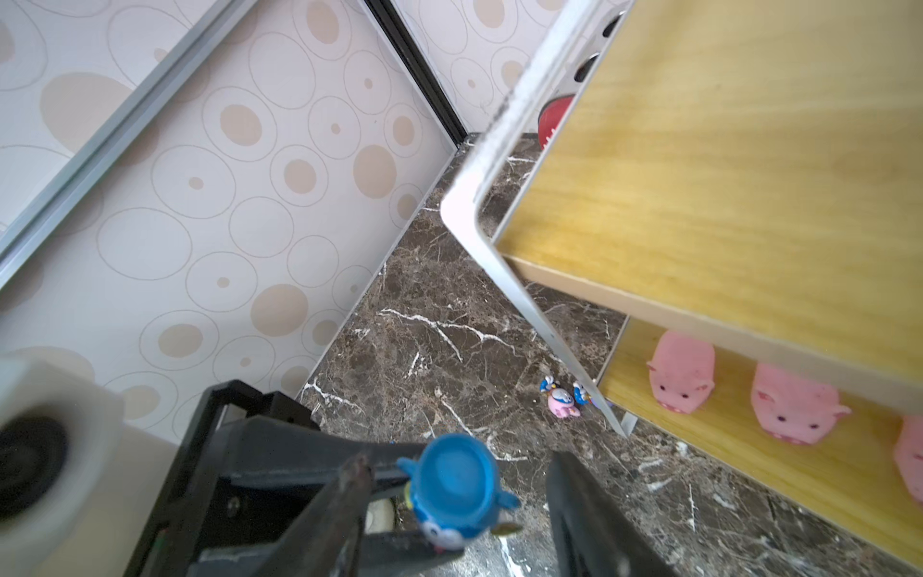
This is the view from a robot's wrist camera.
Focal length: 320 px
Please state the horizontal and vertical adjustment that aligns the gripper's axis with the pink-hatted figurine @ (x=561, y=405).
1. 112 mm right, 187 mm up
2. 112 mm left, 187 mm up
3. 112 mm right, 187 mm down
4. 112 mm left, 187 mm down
3
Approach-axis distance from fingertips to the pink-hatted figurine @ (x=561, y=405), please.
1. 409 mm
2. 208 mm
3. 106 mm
2
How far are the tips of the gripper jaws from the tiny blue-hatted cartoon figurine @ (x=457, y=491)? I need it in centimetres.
0.5 cm
